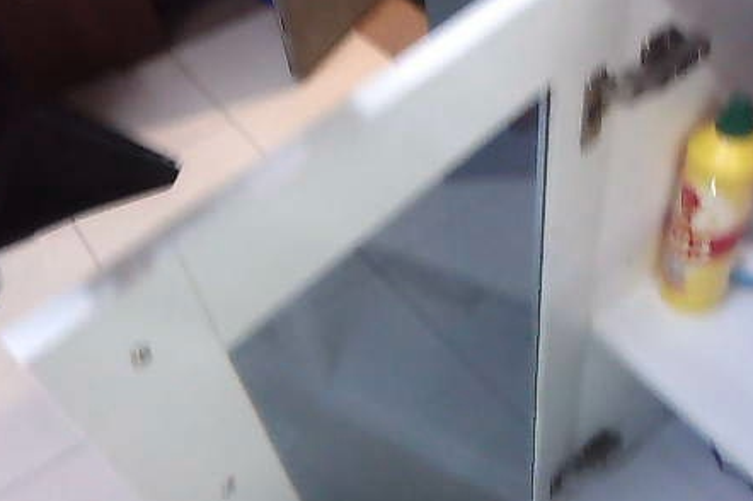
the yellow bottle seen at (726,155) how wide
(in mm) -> Roughly 59mm
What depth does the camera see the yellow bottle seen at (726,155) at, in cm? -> Roughly 59.1cm
